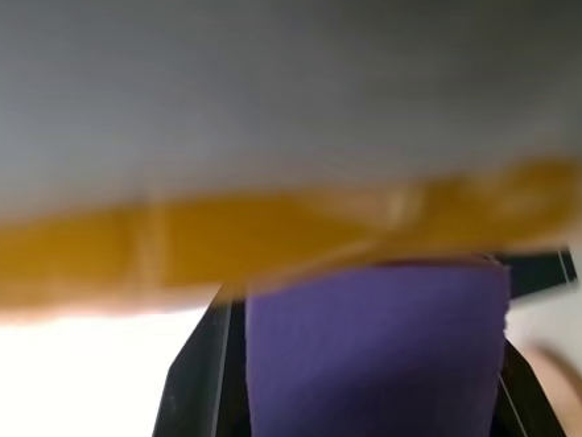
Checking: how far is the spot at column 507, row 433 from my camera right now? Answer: 6.7 centimeters
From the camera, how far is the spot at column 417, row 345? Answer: 6.4 centimeters
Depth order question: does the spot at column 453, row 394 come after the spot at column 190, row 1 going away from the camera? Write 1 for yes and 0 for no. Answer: 0
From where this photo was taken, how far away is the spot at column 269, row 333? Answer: 6.2 centimeters
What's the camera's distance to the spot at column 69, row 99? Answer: 14.4 centimeters
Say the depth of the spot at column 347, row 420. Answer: 6.6 centimeters
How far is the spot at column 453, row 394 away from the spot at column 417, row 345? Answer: 1.1 centimeters
